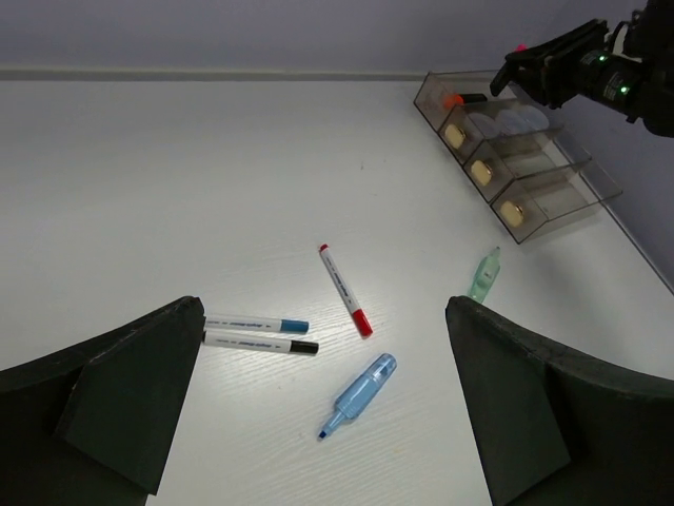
Operator: how far between the point at (x=266, y=466) and the point at (x=34, y=307)
Measure in millimeters.
Robot: 259
Operator: Along the viewing direction, how far away is the point at (x=34, y=412), in millimeters?
Robot: 70
Operator: how much deeper in the frame is the point at (x=216, y=76) than the point at (x=34, y=307)
Measure in millimeters.
Robot: 248
Operator: which of the point at (x=313, y=456) and the point at (x=548, y=203) does the camera see from farther away
Robot: point at (x=548, y=203)
Operator: Camera distance of the point at (x=411, y=146), in millimeters?
Robot: 667
Operator: The point at (x=266, y=466) — depth, in millimeters?
Robot: 367
Operator: Between the point at (x=216, y=76) and the point at (x=548, y=203), how far is it, in millimeters?
Robot: 572
